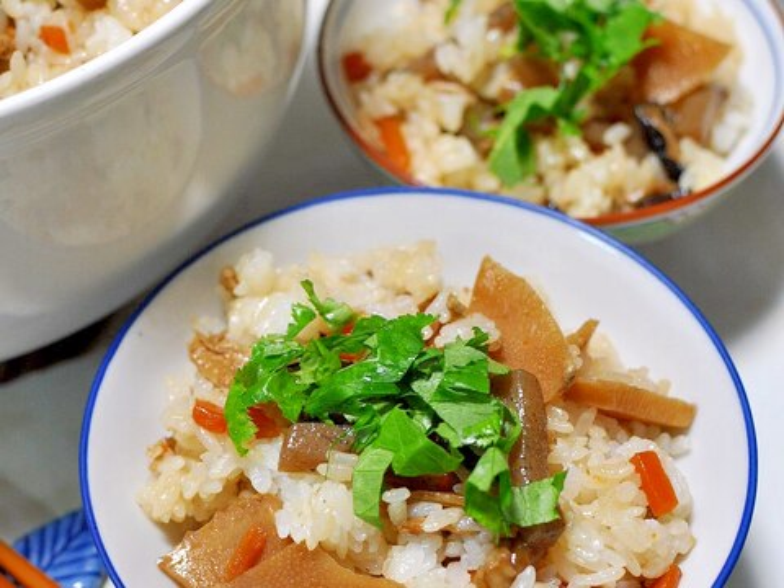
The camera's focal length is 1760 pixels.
What distance separates the green herb garnish seen at [394, 409] from the camera? Estimated at 28.6 centimeters.
Work out how far pixel [654, 105] is from the green herb garnish seen at [394, 409]. That's roughly 12.3 centimeters.
The bamboo shoot slice seen at [521, 325] — depth? 30.8 centimeters from the camera.
Q: distance between the diced carrot seen at [655, 482] and the bamboo shoot slice seen at [521, 325]? approx 3.6 centimeters
which is nearer, the diced carrot seen at [655, 482] or pixel [654, 105] Closer: the diced carrot seen at [655, 482]
Which is the closer of the two, pixel [732, 445] or pixel [414, 2]? Pixel [732, 445], by the look of it.
Find the distance between the dark mushroom piece seen at [660, 138] and the camera. 37.3 centimeters, roughly.
